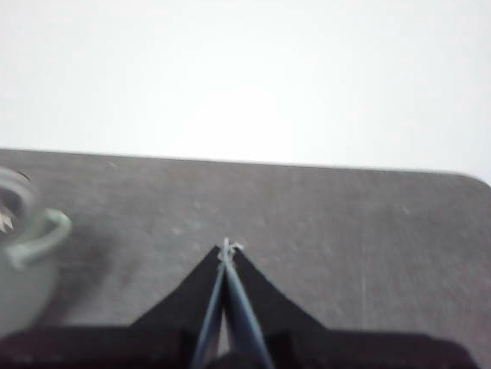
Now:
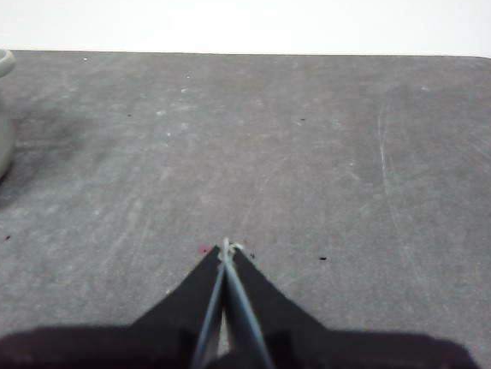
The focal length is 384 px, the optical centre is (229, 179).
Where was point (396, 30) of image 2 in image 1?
[383, 150]
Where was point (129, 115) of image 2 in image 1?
[150, 233]
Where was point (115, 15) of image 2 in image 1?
[141, 129]
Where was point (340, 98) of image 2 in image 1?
[331, 220]
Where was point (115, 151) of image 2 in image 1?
[138, 275]
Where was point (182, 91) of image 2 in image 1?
[196, 205]
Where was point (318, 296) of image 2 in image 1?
out of view
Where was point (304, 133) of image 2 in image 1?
[298, 260]
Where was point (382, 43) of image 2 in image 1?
[372, 160]
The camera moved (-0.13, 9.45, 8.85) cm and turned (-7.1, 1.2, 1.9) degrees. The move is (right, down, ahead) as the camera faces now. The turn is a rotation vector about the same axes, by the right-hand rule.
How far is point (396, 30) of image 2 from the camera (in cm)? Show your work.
Same point in image 1: (383, 150)
Lens distortion: small
Without the rotation = (383, 150) rotated by (7.1, -1.2, -1.9) degrees = (375, 97)
Parallax in y = 97 - 30 = 67 px
Pixels from centre = 97 - 179 = -82 px
Depth = (focal length × move down - pixels from centre × move ahead) / parallax = (384 × 9.45 - (-82) × 8.85) / 67 = (3628.8 - (-725.7)) / 67 = 4354.5 / 67 = 65.0 cm
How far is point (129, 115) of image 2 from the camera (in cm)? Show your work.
Same point in image 1: (150, 233)
Lens distortion: small
Without the rotation = (150, 233) rotated by (7.1, -1.2, -1.9) degrees = (143, 188)
Parallax in y = 188 - 115 = 73 px
Pixels from centre = 188 - 179 = 9 px
Depth = (focal length × move down - pixels from centre × move ahead) / parallax = (384 × 9.45 - 9 × 8.85) / 73 = (3628.8 - 79.65) / 73 = 3549.15 / 73 = 48.6 cm
